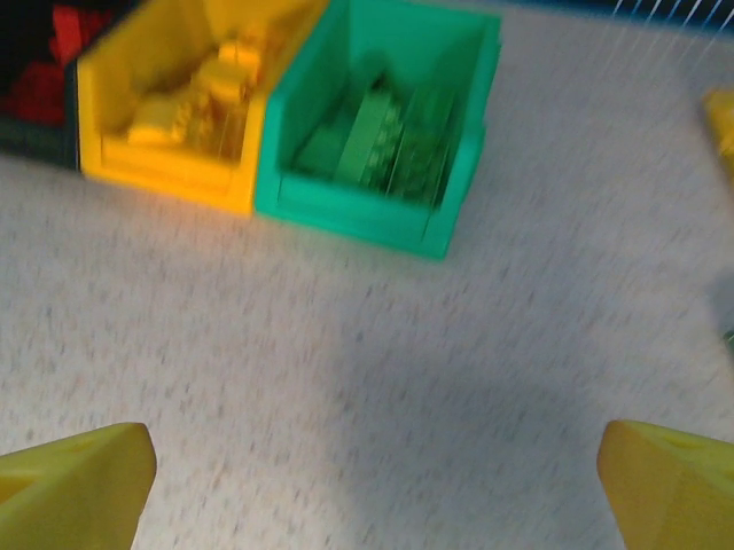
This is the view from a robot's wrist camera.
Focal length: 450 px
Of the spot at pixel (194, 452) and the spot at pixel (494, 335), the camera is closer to the spot at pixel (194, 452).
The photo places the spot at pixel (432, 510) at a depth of 218 mm.
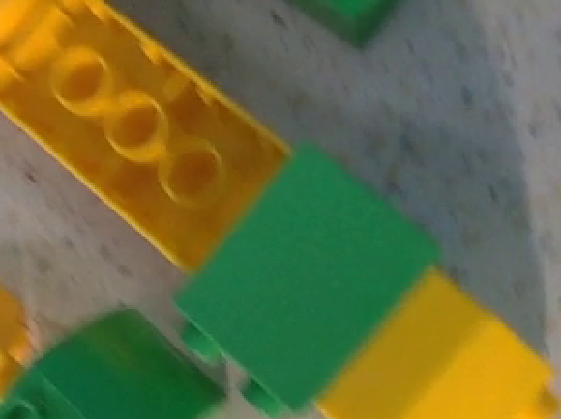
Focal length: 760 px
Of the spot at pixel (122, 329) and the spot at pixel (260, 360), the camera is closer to the spot at pixel (260, 360).
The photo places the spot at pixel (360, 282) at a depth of 130 mm.
